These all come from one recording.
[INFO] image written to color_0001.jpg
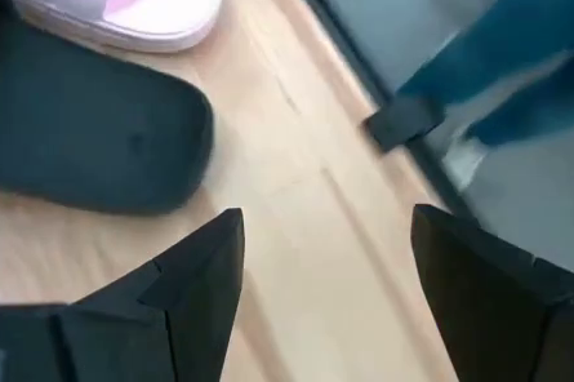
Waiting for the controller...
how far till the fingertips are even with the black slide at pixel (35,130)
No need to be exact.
10 cm.
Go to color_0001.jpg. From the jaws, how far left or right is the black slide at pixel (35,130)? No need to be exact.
Looks like 14 cm left.
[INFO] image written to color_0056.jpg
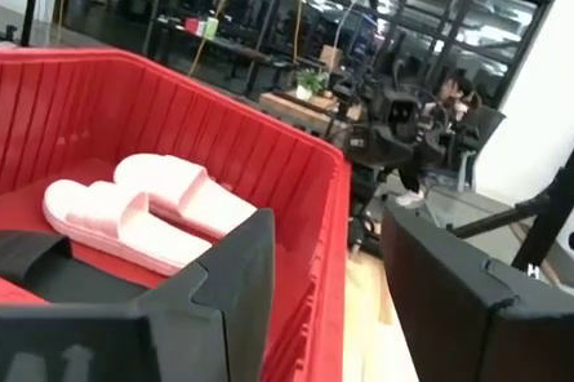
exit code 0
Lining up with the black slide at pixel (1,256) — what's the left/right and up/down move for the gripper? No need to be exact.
Correction is 29 cm left and 17 cm down.
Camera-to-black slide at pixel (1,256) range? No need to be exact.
About 40 cm.
